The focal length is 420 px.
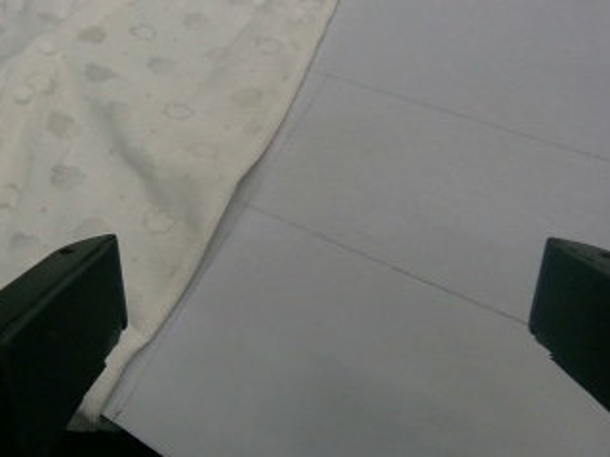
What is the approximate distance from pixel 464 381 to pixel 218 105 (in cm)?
17.8

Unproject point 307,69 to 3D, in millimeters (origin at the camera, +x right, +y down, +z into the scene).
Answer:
(1, -91, 236)

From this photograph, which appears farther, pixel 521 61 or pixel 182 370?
pixel 521 61

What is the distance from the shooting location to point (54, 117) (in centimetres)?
22.1

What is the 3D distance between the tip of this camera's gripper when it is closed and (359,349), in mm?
72

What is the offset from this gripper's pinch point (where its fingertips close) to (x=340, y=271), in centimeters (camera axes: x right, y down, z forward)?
(1.1, 1.2, 7.0)

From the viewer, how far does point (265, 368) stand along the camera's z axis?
16.6cm

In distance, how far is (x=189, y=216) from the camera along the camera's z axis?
19.1 cm

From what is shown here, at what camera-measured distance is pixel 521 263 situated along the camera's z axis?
18.0 centimetres

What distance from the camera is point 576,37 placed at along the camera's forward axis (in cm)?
23.5

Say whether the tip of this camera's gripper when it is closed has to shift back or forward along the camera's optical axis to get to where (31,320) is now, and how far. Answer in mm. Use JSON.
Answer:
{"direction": "back", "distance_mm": 51}

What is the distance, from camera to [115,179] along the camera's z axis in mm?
206

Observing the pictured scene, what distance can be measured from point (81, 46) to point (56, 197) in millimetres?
102

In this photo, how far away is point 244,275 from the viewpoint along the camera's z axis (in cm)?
18.4

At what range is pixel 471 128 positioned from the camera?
212mm

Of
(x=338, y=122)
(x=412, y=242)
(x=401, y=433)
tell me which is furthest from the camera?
(x=338, y=122)

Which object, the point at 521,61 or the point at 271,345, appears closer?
the point at 271,345

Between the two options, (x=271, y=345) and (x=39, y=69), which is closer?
(x=271, y=345)

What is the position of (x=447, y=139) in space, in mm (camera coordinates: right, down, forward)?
(71, -44, 210)

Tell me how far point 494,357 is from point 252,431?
0.321 feet

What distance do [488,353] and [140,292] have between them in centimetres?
14.7

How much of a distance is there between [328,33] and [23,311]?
23.4 centimetres

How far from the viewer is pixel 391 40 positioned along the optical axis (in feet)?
0.795

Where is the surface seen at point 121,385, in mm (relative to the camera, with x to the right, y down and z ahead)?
(-75, 64, 166)

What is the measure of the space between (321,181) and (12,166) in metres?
0.161

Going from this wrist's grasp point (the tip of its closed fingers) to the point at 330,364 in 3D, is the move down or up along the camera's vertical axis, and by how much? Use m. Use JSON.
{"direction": "down", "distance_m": 0.048}

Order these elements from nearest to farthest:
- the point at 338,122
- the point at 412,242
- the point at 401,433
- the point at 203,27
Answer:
1. the point at 401,433
2. the point at 412,242
3. the point at 338,122
4. the point at 203,27
